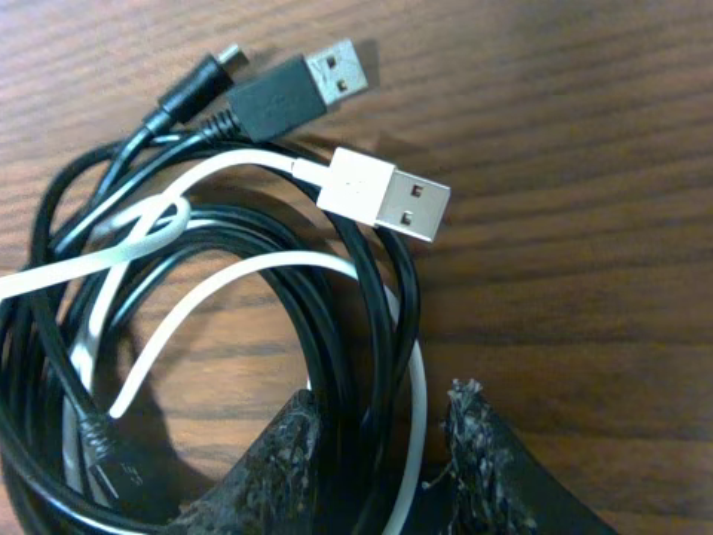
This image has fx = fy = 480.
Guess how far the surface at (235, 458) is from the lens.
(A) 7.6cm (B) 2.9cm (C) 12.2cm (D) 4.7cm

(C) 12.2cm

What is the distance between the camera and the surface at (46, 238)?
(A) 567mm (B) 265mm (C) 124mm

(C) 124mm

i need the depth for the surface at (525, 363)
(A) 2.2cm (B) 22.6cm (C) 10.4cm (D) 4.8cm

(C) 10.4cm

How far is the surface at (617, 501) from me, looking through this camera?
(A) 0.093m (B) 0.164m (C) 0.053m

(A) 0.093m

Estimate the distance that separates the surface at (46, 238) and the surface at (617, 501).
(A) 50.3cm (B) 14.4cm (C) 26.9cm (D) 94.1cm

(B) 14.4cm

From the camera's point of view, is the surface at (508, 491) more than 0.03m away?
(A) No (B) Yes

(B) Yes

